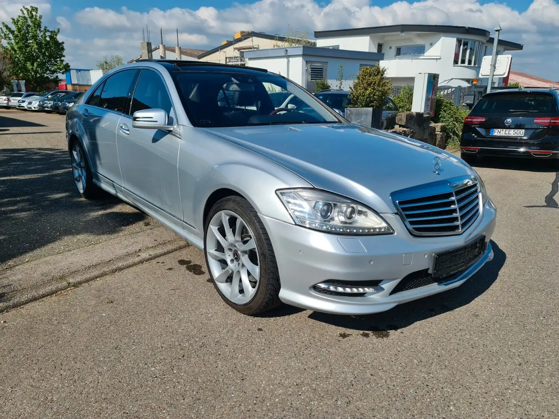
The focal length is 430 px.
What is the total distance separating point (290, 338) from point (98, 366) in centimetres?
114

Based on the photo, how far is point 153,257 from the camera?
394 cm

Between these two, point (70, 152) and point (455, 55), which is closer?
point (70, 152)

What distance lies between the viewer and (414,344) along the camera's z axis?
2709 mm

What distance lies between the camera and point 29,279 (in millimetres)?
3416

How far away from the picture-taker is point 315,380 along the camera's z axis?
2367 millimetres

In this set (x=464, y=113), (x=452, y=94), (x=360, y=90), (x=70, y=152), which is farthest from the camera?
(x=452, y=94)

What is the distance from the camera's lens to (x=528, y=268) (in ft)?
12.7

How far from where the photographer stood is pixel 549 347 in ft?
8.79

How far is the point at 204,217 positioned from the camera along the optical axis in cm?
320

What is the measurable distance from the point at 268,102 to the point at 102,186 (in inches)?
87.8

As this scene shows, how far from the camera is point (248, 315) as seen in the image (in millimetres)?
2979

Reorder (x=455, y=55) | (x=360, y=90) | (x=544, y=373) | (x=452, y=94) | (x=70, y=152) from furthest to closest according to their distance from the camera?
(x=455, y=55), (x=452, y=94), (x=360, y=90), (x=70, y=152), (x=544, y=373)

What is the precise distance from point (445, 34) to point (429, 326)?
39.0 meters

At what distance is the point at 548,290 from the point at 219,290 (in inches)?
101

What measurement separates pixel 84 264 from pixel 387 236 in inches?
103

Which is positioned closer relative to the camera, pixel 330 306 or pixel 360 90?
pixel 330 306

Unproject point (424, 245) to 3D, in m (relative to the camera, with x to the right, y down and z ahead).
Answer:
(0.85, 0.21, 2.56)

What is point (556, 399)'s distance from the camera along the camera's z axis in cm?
223

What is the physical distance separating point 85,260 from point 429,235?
2.86 meters

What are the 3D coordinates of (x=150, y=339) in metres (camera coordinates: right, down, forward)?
(-0.80, 0.81, 2.71)

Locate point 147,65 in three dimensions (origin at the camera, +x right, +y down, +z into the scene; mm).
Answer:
(-1258, -1372, 4137)

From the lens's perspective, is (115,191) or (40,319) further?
(115,191)
